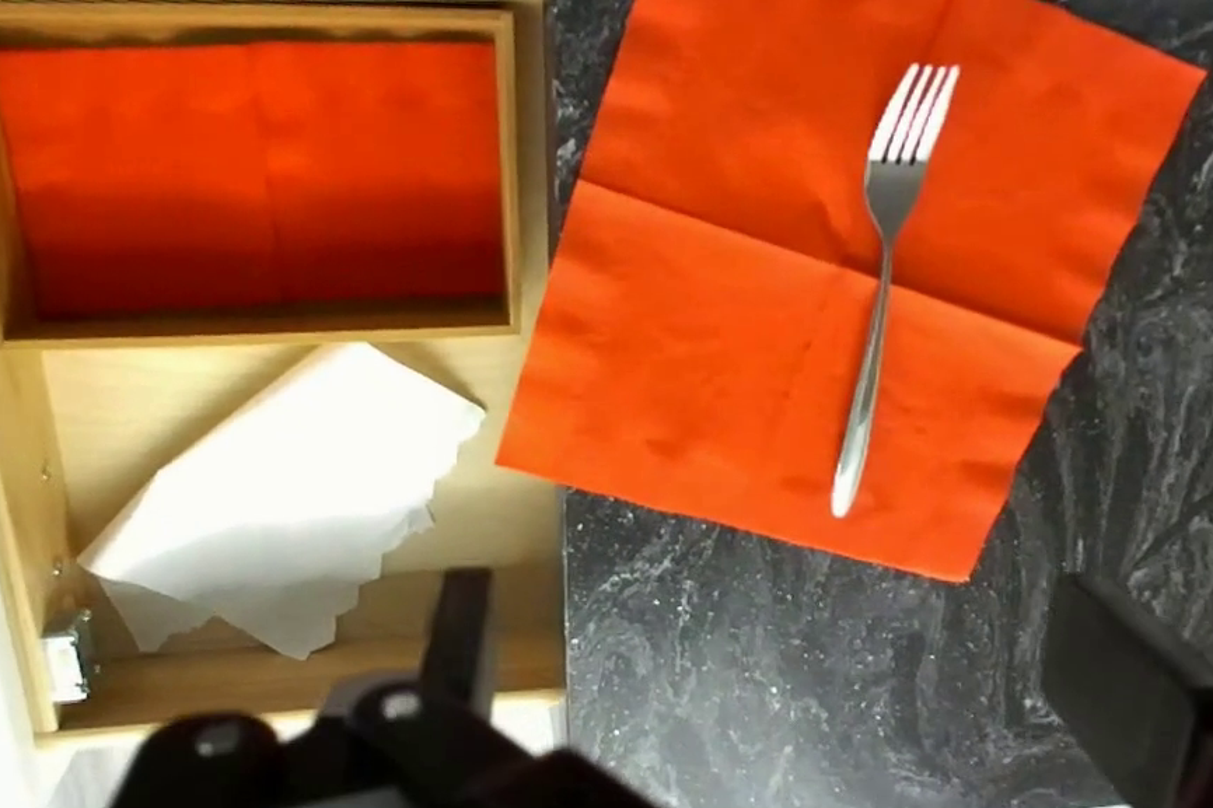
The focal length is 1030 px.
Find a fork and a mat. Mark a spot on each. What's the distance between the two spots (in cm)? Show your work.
Fork: pixel (880, 314), depth ~ 44.7 cm
Mat: pixel (688, 377), depth ~ 45.1 cm
Difference across the image ~ 8.7 cm
Depth difference = 45.1 - 44.7 = 0.4 cm
Distance = sqrt(difference across the image**2 + depth difference**2) = sqrt(8.7**2 + 0.4**2) = 8.7 cm
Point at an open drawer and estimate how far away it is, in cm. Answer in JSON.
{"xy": [266, 338], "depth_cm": 51.3}
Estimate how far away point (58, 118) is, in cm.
51.0
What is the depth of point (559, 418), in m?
0.451
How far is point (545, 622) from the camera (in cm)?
63.0
